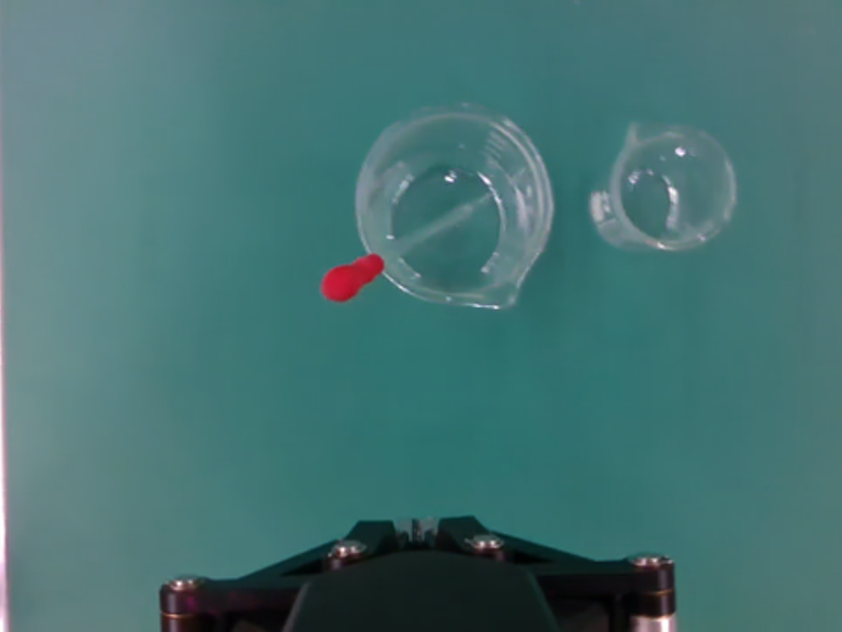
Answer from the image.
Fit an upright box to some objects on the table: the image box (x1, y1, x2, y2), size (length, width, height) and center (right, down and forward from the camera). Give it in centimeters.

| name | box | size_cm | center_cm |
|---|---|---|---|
| small glass beaker | [589, 125, 737, 251] | [8.7, 7.2, 5.9] | [13.5, -7.3, 42.7] |

